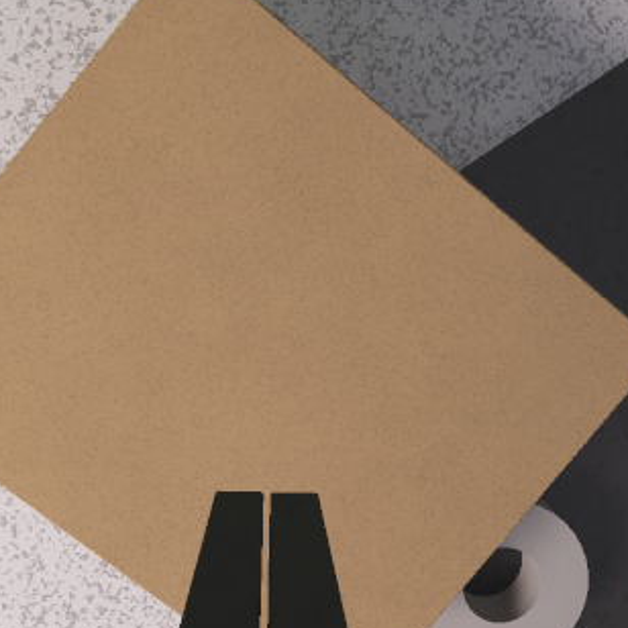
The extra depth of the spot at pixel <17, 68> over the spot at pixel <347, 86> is 0.05 meters.
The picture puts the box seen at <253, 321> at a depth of 0.23 meters.
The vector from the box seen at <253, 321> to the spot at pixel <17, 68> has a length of 0.14 meters.
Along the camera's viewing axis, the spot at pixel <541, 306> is 0.24 meters out.
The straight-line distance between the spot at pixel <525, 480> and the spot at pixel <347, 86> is 0.14 meters.
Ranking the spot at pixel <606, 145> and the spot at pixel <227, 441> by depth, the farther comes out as the spot at pixel <606, 145>.
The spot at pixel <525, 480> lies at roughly 0.25 meters from the camera.
